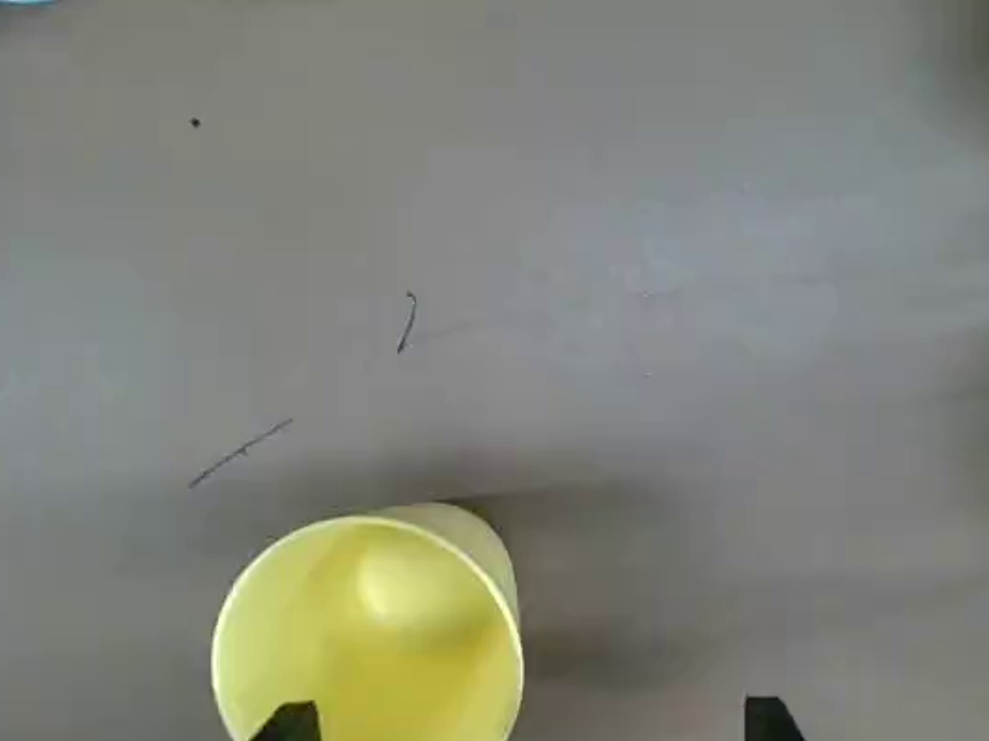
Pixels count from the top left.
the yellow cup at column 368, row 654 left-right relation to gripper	Left
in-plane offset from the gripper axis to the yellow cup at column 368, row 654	Left 62mm, down 23mm
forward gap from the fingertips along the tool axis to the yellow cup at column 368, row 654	81mm
